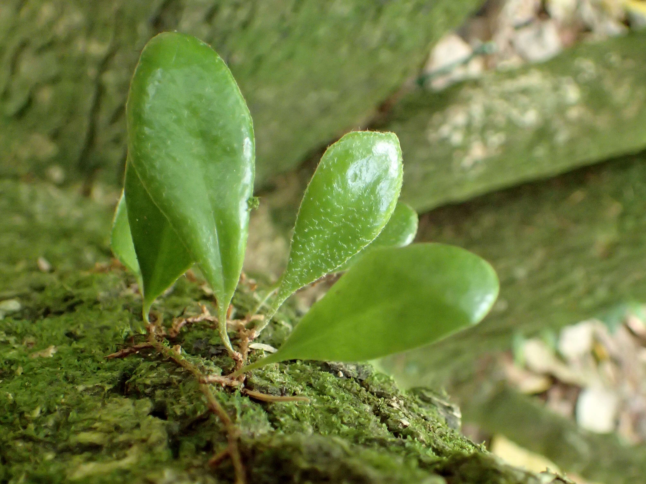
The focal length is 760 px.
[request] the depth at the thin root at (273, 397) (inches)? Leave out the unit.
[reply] 3.6
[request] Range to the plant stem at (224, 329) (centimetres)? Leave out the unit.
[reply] 9.5
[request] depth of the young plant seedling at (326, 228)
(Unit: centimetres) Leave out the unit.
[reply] 9.2
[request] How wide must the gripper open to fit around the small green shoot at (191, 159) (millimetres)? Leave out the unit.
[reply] 15
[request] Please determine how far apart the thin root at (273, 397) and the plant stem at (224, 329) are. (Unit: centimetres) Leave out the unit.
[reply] 1.1
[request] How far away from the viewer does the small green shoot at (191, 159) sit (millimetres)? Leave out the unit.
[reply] 88
